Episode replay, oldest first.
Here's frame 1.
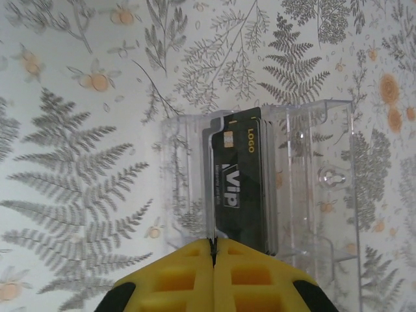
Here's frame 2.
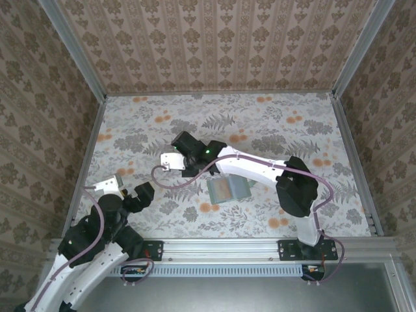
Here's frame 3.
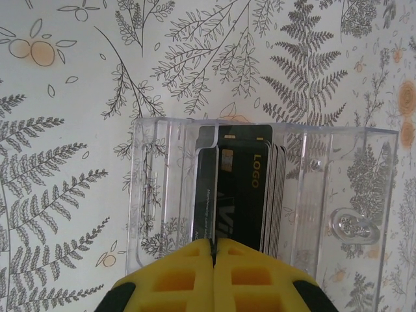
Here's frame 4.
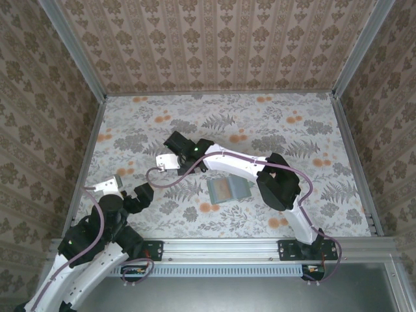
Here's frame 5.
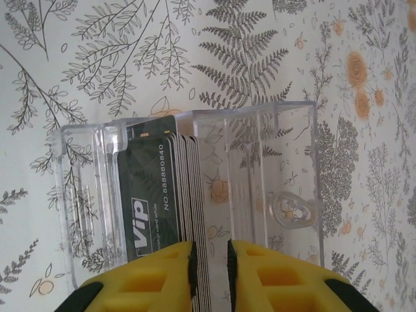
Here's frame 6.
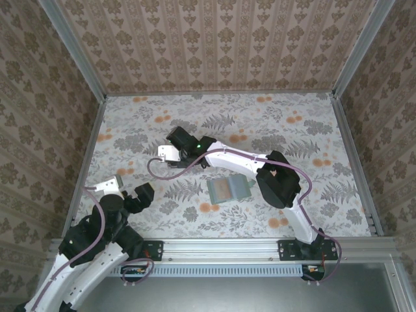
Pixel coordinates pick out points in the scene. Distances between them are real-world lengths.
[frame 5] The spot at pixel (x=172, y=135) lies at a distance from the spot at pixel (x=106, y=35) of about 4 inches.
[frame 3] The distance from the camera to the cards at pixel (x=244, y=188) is 5 inches.
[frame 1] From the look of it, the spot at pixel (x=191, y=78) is 9 inches from the camera.
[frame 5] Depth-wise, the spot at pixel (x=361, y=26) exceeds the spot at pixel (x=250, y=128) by 3 inches.
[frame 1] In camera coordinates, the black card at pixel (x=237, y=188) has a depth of 7 inches.
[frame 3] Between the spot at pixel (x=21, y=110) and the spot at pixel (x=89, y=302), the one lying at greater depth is the spot at pixel (x=89, y=302).
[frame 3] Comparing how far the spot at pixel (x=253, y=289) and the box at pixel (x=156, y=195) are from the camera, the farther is the box at pixel (x=156, y=195).
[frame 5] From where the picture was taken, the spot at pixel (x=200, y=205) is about 4 inches away.
